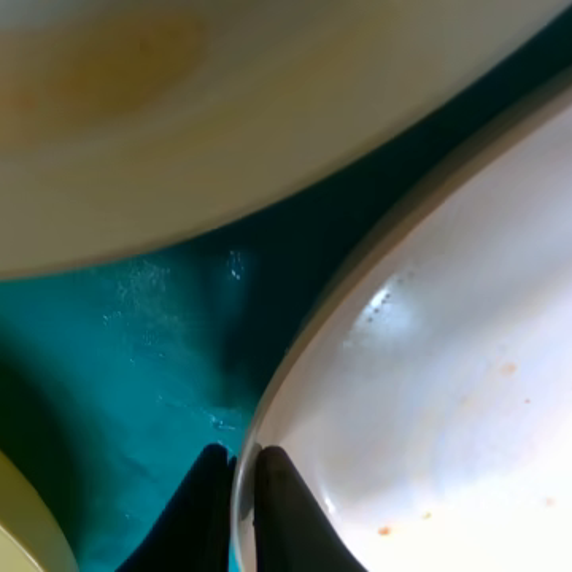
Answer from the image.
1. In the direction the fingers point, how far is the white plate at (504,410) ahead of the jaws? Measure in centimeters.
About 1.3 centimeters along the axis.
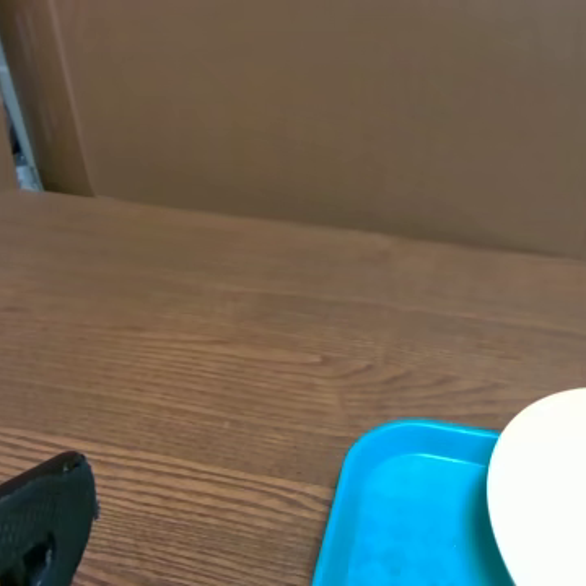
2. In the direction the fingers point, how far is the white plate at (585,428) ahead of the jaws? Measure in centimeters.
About 17.0 centimeters along the axis.
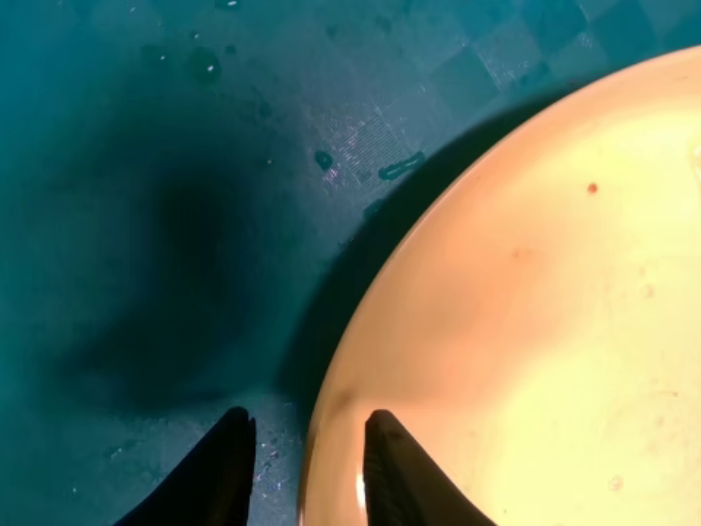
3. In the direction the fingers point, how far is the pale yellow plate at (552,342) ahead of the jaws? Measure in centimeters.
About 2.0 centimeters along the axis.
